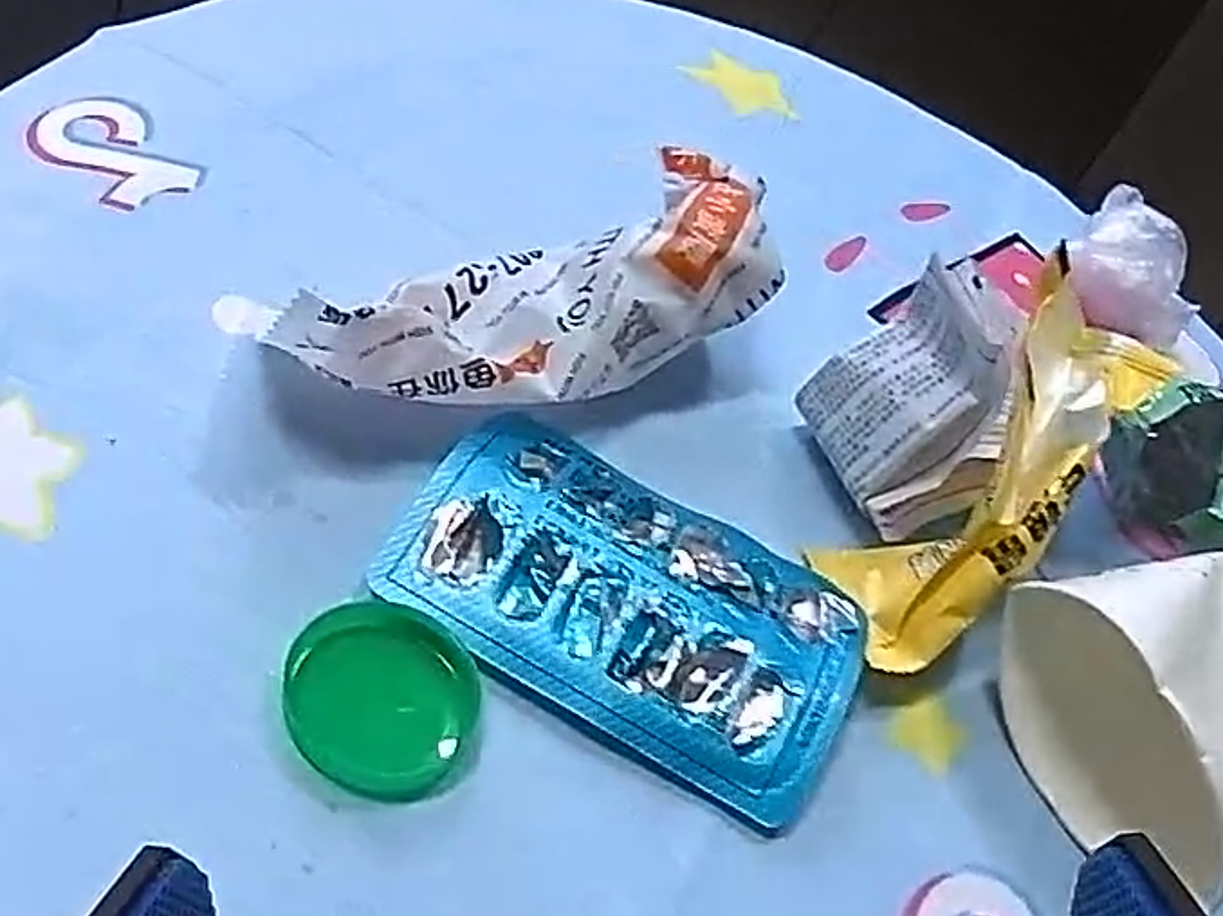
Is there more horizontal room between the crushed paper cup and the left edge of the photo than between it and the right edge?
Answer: yes
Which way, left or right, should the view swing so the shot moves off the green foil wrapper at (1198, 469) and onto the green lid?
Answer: left
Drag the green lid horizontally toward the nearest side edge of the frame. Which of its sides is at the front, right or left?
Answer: left
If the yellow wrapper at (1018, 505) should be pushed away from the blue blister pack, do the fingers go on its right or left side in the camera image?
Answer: left
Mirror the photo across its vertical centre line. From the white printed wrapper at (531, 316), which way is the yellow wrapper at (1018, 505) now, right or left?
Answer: left
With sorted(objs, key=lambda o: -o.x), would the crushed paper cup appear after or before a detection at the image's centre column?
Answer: before
